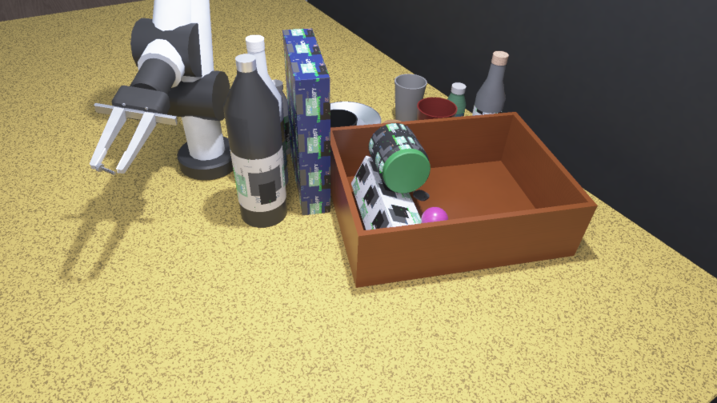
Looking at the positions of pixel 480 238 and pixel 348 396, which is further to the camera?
pixel 480 238

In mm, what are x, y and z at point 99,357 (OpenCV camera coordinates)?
(-367, 222, 699)

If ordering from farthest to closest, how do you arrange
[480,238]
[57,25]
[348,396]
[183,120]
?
[57,25] → [183,120] → [480,238] → [348,396]

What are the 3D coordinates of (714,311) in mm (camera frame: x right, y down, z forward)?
(578, 178, 799)

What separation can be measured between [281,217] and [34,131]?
65.5 cm

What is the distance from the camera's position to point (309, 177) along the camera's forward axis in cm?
88.0

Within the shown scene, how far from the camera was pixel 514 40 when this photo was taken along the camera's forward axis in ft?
4.07

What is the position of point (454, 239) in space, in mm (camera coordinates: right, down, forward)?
(153, 60, 783)

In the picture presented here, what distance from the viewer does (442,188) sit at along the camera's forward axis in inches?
39.78

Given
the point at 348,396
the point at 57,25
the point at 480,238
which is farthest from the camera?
the point at 57,25

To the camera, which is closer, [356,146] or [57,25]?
[356,146]

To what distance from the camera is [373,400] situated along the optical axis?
66.5 centimetres

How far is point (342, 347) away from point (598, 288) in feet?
1.46

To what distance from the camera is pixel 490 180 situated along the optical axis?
1.04 meters

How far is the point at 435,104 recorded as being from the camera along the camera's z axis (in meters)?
1.08

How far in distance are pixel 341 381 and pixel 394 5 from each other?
1.29 metres

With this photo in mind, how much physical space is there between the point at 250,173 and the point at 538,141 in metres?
0.55

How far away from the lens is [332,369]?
698 mm

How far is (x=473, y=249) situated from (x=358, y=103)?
1.822 feet

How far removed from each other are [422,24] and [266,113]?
927 millimetres

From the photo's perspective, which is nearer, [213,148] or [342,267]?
[342,267]

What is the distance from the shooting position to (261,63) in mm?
835

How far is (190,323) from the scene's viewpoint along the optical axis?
0.75 metres
